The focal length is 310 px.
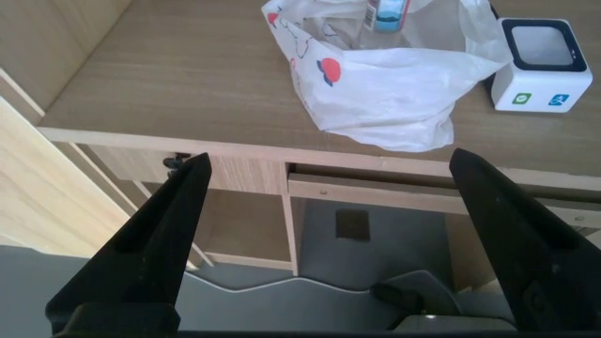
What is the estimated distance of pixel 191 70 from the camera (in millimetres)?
459

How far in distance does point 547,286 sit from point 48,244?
1.271 metres

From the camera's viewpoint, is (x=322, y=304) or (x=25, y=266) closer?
(x=322, y=304)

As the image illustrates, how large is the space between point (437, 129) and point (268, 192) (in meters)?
0.273

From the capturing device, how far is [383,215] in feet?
3.632

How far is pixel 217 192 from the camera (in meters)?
1.020

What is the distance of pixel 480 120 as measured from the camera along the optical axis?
0.403 m

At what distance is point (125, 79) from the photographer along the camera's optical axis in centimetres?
45.1

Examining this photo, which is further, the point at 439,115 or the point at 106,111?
the point at 106,111

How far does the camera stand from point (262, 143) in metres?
0.382

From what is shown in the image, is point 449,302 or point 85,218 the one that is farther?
point 449,302

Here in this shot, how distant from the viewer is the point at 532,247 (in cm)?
8.3

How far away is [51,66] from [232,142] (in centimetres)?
28.1

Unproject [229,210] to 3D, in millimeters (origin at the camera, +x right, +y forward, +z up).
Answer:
(-226, 1000, -111)

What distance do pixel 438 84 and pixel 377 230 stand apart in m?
0.816

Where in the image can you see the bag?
[385, 89]

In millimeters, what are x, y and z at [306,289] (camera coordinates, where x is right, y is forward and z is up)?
(21, 966, -352)

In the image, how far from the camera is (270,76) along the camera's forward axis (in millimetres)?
450
